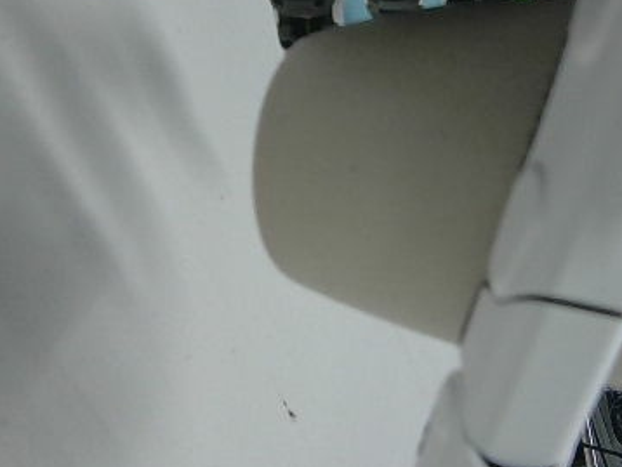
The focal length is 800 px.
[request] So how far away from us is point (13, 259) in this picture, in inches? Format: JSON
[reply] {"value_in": 8.3}
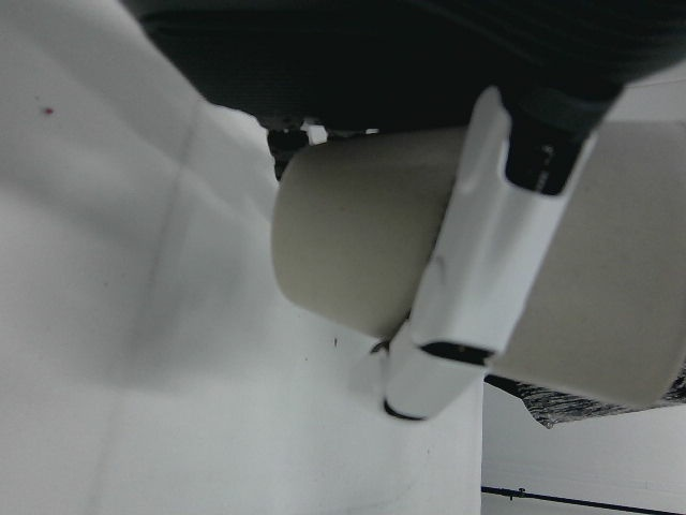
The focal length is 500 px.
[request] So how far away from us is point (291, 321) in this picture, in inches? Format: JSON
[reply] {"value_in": 12.5}
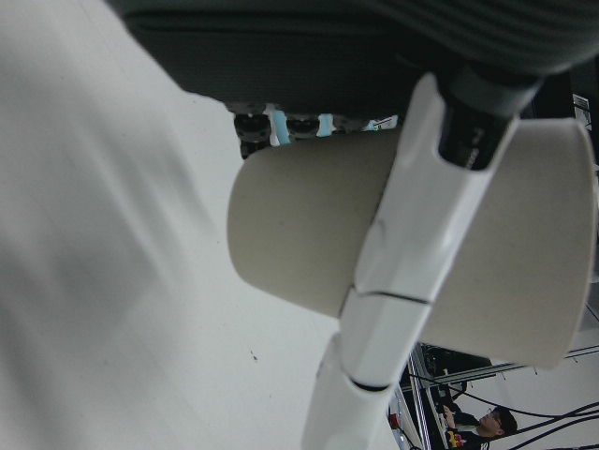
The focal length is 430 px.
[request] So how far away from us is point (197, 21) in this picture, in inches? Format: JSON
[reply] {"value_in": 2.9}
